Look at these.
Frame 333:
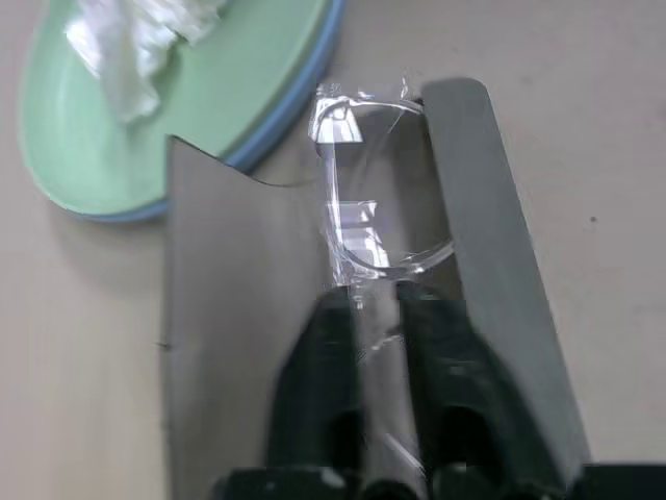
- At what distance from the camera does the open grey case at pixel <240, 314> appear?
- about 4.9 inches
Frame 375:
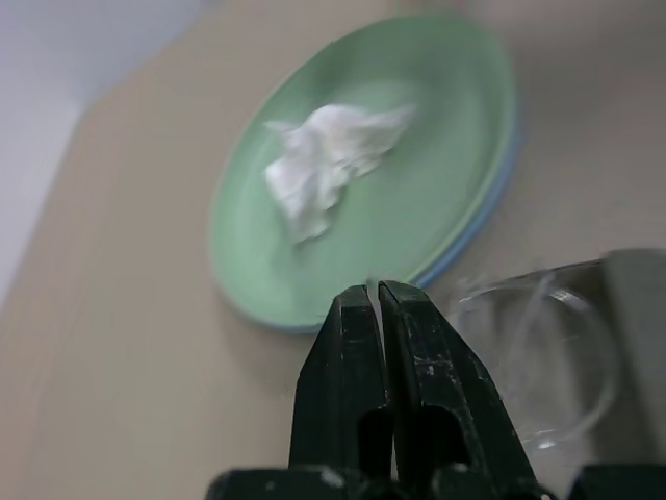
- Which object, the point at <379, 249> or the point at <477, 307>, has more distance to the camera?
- the point at <379, 249>
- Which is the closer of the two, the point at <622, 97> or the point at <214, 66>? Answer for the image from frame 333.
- the point at <622, 97>
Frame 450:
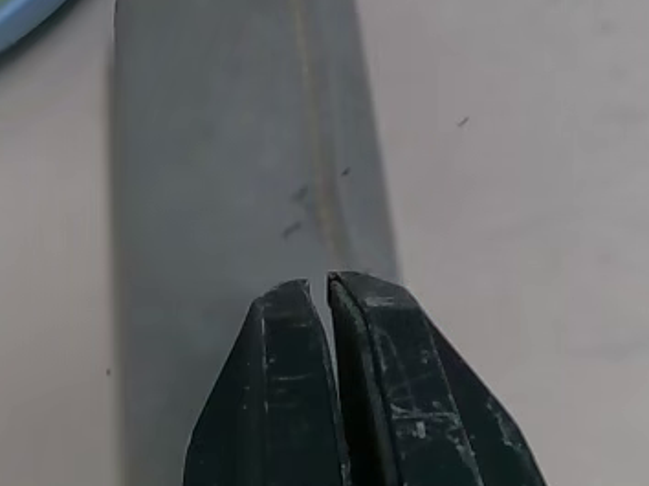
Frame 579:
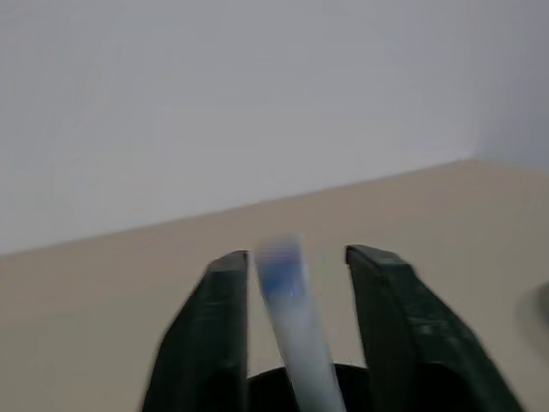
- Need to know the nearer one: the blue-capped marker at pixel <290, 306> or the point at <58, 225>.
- the blue-capped marker at pixel <290, 306>
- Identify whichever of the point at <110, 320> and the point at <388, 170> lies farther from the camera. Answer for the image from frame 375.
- the point at <110, 320>
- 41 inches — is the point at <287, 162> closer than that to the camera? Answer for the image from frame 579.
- yes
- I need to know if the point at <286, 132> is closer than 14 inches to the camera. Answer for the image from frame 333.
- yes
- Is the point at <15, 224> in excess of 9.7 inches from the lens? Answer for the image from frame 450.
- no
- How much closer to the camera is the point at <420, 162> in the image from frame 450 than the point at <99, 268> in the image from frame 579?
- 11.2 inches
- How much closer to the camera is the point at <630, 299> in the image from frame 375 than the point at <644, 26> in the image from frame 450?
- 1.7 inches
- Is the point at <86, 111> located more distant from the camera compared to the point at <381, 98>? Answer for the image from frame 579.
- no
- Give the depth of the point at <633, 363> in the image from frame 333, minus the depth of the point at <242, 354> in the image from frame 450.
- 1.4 inches
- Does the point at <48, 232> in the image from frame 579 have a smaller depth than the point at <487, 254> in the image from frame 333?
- no
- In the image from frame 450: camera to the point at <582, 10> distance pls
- about 6.8 inches
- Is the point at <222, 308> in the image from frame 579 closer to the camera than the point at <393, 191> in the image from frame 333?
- yes
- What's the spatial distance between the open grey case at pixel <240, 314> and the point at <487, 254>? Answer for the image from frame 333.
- about 2.9 inches
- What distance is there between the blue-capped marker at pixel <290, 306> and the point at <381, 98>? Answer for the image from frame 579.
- about 28.3 inches
